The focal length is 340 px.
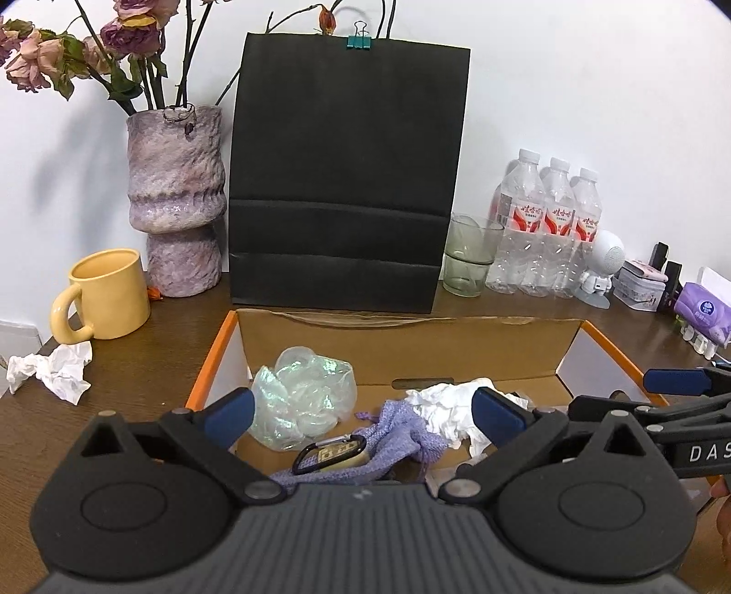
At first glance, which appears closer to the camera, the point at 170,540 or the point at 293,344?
the point at 170,540

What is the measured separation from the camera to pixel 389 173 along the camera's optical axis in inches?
13.87

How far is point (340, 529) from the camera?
0.159 ft

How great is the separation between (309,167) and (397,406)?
262 millimetres

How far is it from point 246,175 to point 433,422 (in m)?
0.310

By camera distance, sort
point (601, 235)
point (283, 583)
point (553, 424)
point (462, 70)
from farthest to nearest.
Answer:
point (601, 235), point (462, 70), point (553, 424), point (283, 583)

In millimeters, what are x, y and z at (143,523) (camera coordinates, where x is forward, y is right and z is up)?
(41, -39, -38)

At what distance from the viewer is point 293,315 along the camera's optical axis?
25.9 centimetres

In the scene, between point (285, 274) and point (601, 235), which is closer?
point (285, 274)

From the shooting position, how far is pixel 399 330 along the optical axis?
27.4 cm

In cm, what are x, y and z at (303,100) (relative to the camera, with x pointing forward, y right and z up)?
(31.4, -6.6, 22.0)

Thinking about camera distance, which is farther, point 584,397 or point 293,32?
point 293,32

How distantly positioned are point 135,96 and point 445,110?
354 mm

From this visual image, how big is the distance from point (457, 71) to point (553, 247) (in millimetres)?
314

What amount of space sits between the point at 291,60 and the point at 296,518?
0.393 metres

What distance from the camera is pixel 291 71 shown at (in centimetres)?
29.9

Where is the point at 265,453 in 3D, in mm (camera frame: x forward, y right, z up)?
(220, -71, -105)

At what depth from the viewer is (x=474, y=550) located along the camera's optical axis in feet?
0.139

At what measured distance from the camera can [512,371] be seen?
1.016ft

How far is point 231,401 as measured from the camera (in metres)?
0.119

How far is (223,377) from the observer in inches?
8.28

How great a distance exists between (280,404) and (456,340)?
157 mm

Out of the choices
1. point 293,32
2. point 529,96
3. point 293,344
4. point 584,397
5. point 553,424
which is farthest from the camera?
point 529,96
